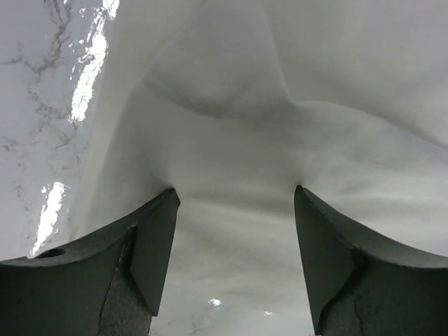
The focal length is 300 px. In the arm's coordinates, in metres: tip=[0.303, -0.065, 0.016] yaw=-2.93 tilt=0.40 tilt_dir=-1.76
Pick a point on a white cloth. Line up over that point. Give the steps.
White cloth: pixel (333, 83)
Going straight down, the gripper lands at: (230, 185)
Offset right in the image: about 0.048 m
Offset up in the image: about 0.052 m
Image right, in the arm's axes = (cos(yaw), sin(yaw)) = (cos(-2.93), sin(-2.93)) = (-0.978, -0.210)
Image up, in the arm's axes = (-sin(yaw), cos(yaw)) = (0.210, -0.978)
Move = offset right * image right + offset up * image up = 0.048 * (-0.978, -0.210) + 0.052 * (0.210, -0.978) = (-0.036, -0.061) m
New position = tip + move = (0.303, -0.065) + (-0.036, -0.061) = (0.267, -0.126) m
Length of the move = sqrt((-0.036)^2 + (-0.061)^2) = 0.071 m
Lined up before moving (within 0.02 m)? 0.071 >= 0.02, so no
